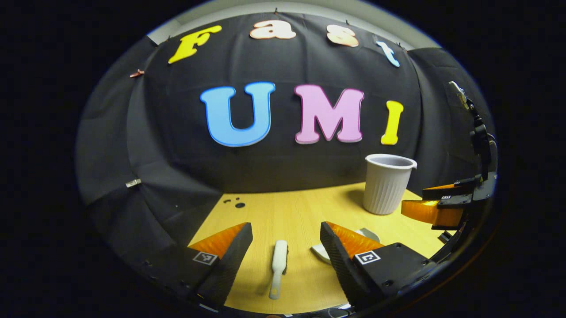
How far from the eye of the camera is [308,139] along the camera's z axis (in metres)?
0.655

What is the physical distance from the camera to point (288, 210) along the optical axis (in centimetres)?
63.4

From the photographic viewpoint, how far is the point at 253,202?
0.724 metres

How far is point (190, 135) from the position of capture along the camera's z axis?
58.4 centimetres

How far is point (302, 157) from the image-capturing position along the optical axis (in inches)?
27.22

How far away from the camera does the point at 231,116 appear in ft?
1.884

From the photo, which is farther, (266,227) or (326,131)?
(326,131)

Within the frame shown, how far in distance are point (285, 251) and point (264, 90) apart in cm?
68.2

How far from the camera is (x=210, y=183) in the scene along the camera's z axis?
2.312 ft

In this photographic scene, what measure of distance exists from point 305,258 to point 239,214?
393 millimetres

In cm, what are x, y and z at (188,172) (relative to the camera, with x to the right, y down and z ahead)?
(-52.5, 6.4, 66.3)

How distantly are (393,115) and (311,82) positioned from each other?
21.54 inches

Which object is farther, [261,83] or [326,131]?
[326,131]

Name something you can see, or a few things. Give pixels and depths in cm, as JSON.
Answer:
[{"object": "table", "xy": [300, 212], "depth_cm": 60.3}, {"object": "small broom", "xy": [278, 261], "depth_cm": 28.8}]

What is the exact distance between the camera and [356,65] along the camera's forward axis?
50.6 cm

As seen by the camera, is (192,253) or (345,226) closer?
(192,253)

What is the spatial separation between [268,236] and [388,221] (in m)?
0.483

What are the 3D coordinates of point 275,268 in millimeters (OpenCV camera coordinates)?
(-19, 314, 265)
